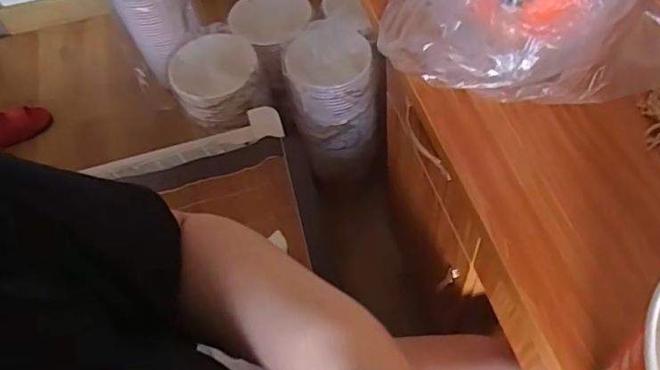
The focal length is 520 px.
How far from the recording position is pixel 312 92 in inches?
36.45

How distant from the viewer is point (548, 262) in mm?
404

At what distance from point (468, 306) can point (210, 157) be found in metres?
0.627

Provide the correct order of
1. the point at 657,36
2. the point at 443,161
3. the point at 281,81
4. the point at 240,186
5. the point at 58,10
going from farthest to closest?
the point at 58,10 > the point at 281,81 > the point at 240,186 > the point at 443,161 > the point at 657,36

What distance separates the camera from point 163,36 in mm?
1142

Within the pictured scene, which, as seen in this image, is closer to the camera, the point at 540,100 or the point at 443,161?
the point at 540,100

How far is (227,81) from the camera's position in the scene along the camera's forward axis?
935mm

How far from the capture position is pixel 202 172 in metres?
0.865

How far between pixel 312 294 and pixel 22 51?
1544 mm

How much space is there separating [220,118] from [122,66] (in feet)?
2.292

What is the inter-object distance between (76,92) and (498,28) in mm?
1411

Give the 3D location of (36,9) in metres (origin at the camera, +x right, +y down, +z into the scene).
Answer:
(-0.790, -0.478, 1.506)

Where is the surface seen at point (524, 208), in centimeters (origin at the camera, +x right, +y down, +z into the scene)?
(16.2, 2.0, 41.8)

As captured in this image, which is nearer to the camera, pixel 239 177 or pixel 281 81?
pixel 239 177

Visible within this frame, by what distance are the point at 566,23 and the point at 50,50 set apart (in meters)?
1.495

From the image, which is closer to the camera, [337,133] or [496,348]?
[496,348]

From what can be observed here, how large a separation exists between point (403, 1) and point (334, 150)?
21.33 inches

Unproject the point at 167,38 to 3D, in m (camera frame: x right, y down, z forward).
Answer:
(-0.340, -0.311, 1.148)

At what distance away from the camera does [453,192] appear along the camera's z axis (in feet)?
1.889

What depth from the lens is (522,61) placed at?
1.481 feet

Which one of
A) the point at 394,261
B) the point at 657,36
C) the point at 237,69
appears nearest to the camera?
the point at 657,36

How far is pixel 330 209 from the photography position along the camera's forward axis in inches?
48.72

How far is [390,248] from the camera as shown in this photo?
1.213 m
